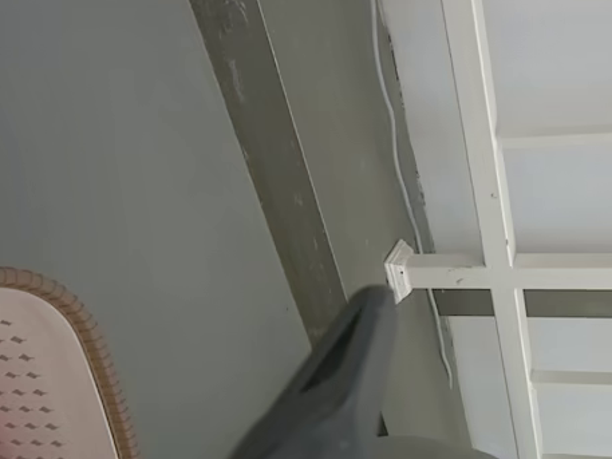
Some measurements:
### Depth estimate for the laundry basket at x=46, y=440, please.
46.1 centimeters.

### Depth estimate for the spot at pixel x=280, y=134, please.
75.3 centimeters.

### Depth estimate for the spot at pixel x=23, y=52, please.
56.6 centimeters.

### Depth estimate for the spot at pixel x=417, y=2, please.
98.0 centimeters.

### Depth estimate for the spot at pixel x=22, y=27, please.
56.5 centimeters.

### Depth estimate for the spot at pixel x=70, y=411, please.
44.9 centimeters.

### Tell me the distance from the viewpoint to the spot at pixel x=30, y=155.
56.6 centimeters.

